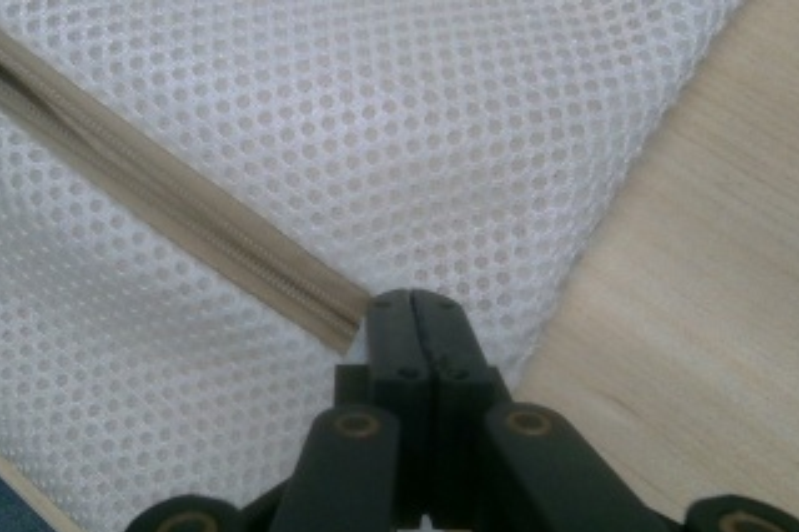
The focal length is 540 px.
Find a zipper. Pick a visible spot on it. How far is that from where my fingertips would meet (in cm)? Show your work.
Where the fingertips would meet: at (401, 341), depth ≈ 11.2 cm
Zipper: at (168, 188), depth ≈ 9.9 cm
Forward = object depth − fingertip depth = 9.9 − 11.2 = -1.3 cm
Right of the fingertips ≈ -4.4 cm
Down from the fingertips ≈ -2.9 cm
Straight-line distance = √(forward² + right² + down²) = √((-1.3)² + (-4.4)² + (-2.9)²) = 5.4 cm
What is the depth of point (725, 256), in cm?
10.4
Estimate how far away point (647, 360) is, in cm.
10.4
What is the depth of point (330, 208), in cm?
9.6
